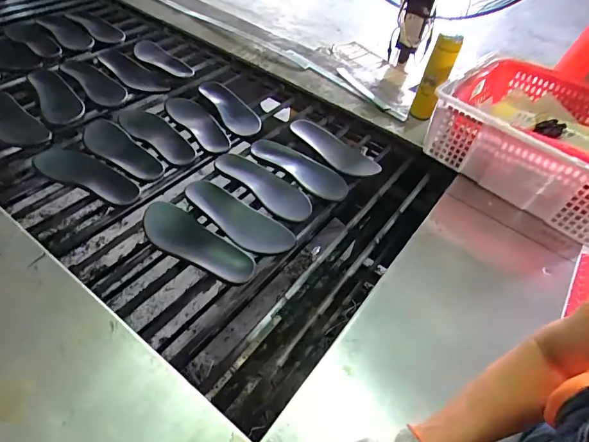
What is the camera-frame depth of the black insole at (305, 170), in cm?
89.3
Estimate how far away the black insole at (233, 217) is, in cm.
77.8
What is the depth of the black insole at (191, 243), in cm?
71.9
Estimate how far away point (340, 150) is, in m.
0.928
